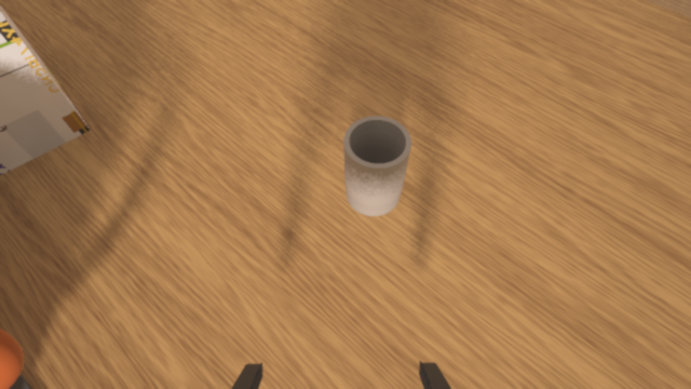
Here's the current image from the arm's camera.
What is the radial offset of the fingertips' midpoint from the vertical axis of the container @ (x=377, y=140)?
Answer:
10 centimetres
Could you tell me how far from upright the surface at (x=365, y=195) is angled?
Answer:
1 degree
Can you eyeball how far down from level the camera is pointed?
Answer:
57 degrees
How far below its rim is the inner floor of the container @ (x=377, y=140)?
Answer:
4 centimetres
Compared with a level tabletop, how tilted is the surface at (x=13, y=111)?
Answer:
90 degrees
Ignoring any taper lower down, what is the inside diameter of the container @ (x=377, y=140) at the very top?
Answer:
3 centimetres
